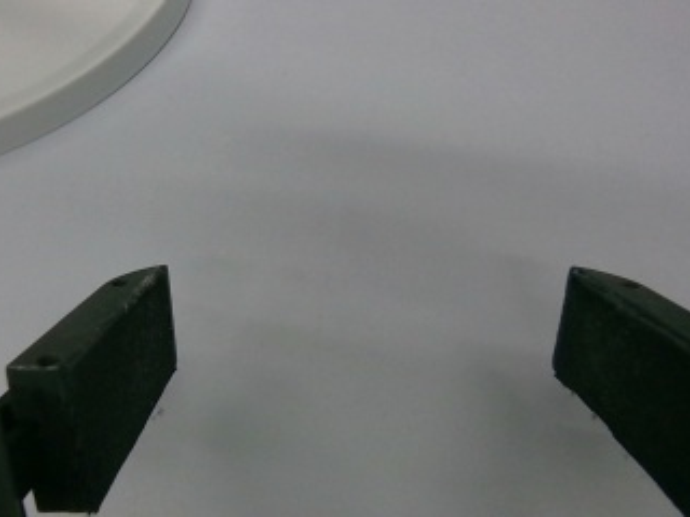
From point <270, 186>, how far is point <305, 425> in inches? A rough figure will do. 3
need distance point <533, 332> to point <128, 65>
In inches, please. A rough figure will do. 6
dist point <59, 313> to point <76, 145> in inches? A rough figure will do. 2
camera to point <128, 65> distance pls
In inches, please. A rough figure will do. 6
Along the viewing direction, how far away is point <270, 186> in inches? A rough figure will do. 5
